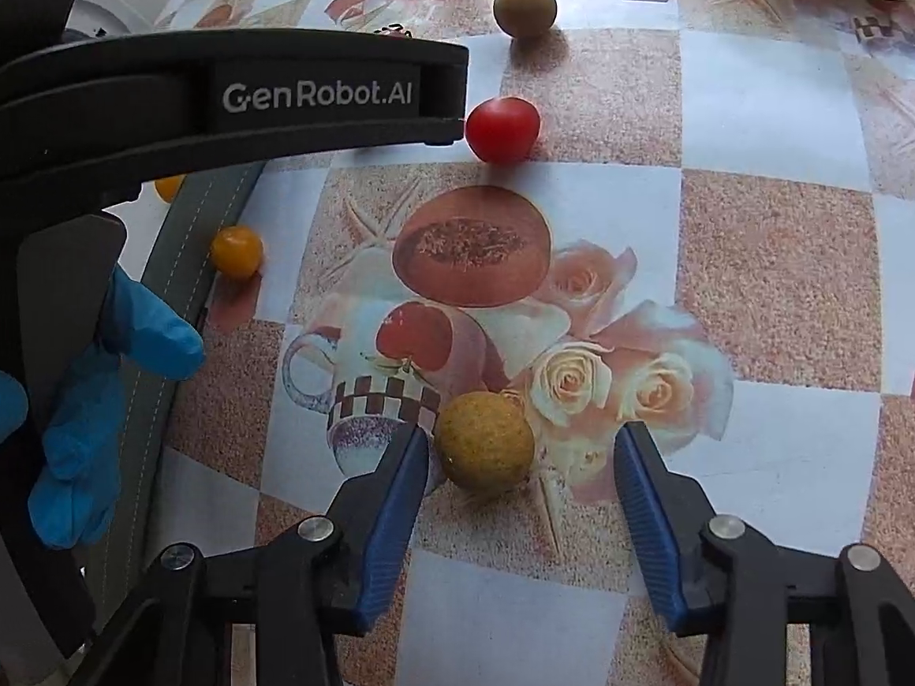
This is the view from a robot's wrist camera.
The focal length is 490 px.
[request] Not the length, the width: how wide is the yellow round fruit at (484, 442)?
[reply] 2.4 centimeters
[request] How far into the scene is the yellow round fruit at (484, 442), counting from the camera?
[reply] 11.2 centimeters
